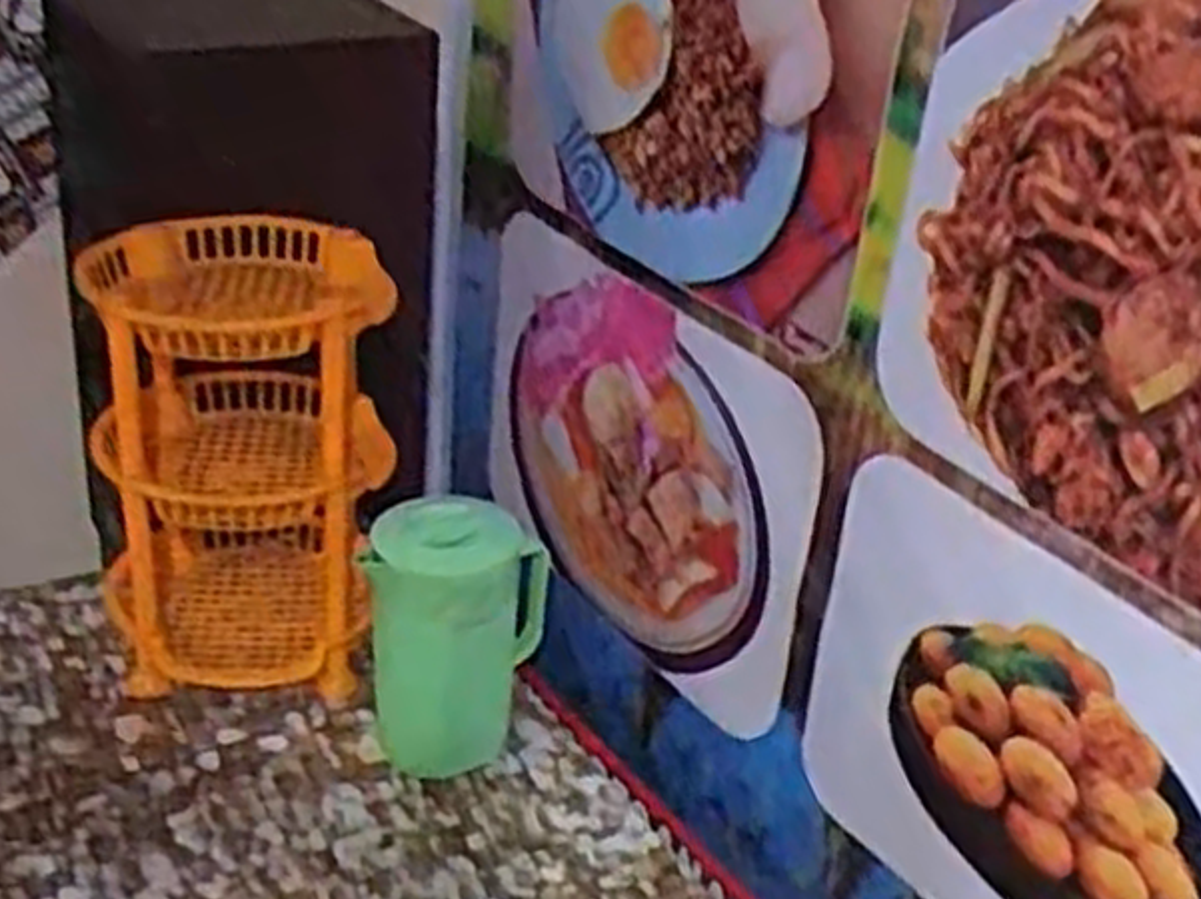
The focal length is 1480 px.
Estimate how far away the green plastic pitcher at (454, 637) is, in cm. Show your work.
Endpoints: (454, 495), (454, 777)
True size ≈ 21.7 cm
Size in the image = 777 − 495 = 282 px
Depth = focal length × true size / size in the image = 1480 × 21.7 / 282 = 113.9 cm
